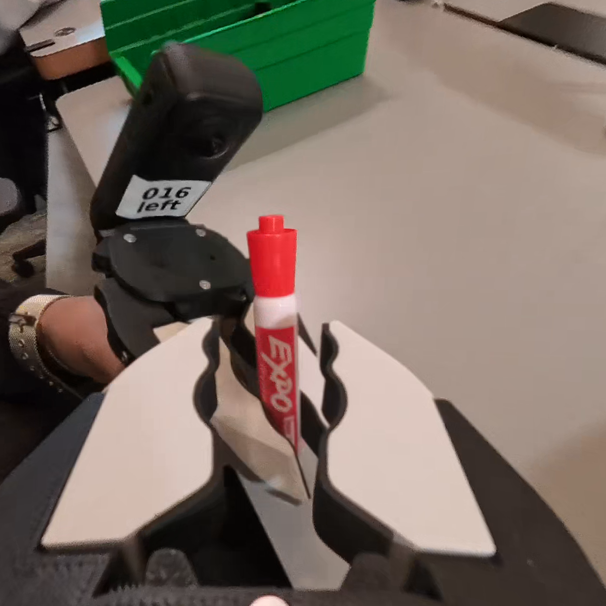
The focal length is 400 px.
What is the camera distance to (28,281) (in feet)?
4.490

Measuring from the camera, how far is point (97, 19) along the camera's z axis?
681 millimetres

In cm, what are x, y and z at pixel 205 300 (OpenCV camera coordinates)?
(-4.8, 0.1, 18.9)

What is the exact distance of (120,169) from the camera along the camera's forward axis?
174 mm

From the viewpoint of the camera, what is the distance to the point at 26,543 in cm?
5.5

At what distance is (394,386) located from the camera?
99mm

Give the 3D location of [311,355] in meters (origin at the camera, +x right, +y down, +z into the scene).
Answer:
(0.003, 0.028, 0.194)

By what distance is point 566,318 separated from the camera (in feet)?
1.001

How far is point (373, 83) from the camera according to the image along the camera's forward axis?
0.556 metres

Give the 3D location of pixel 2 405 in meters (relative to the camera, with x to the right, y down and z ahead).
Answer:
(-0.201, 0.070, 0.243)

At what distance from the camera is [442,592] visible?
0.181 ft

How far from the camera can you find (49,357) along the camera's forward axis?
9.22 inches
